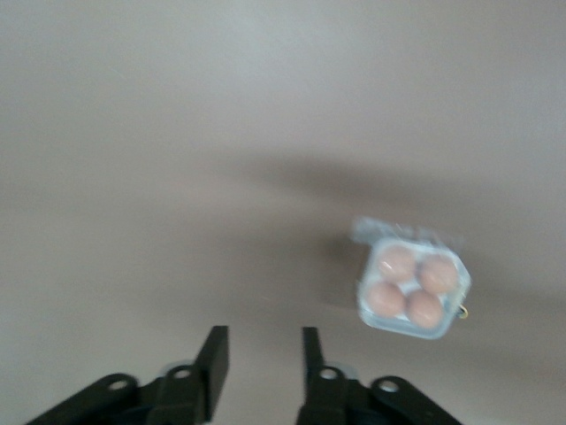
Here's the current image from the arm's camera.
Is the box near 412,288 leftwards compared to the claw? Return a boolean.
false
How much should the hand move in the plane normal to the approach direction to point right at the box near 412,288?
The gripper should go 15.6 centimeters right and 4.0 centimeters down.
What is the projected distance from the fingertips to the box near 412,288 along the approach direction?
It's 22.6 centimeters.
